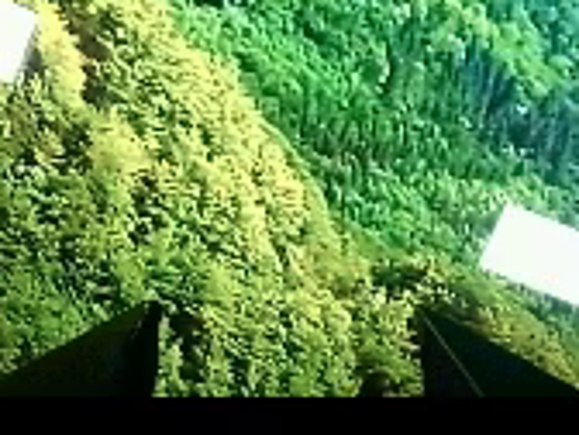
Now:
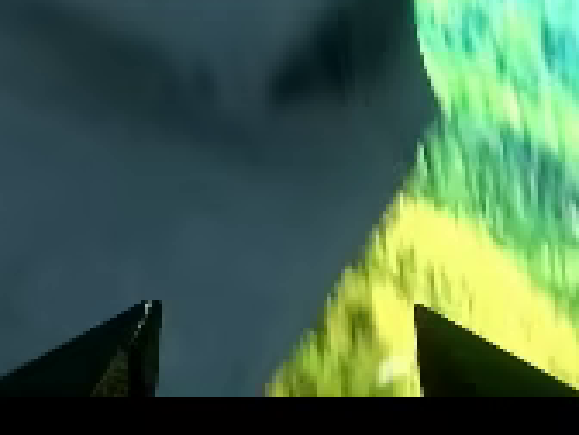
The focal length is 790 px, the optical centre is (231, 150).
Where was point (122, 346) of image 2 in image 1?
on the gripper
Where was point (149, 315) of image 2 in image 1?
on the gripper
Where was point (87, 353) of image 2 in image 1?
on the gripper
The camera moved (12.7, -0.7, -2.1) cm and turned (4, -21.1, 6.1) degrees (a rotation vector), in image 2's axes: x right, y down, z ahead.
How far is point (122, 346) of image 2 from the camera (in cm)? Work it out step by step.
In image 1: it moves with the camera, so can't triangulate
Depth: about 16.3 cm
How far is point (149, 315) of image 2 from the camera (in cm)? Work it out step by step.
In image 1: it moves with the camera, so can't triangulate
Depth: about 18.5 cm
